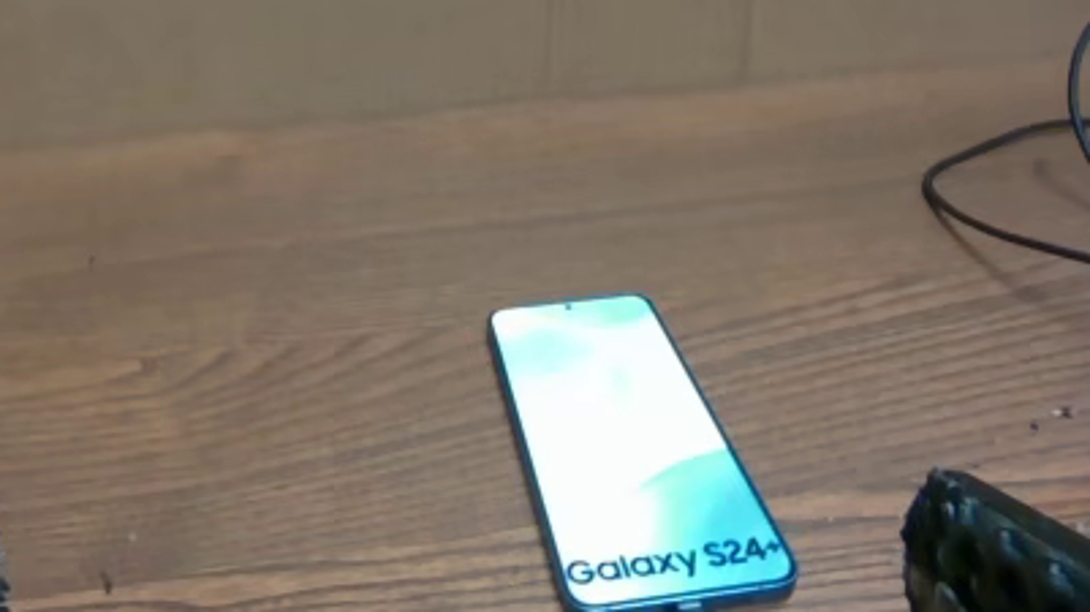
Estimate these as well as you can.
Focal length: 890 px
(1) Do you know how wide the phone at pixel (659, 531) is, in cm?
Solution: 7.5
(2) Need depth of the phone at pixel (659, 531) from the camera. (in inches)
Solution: 11.5
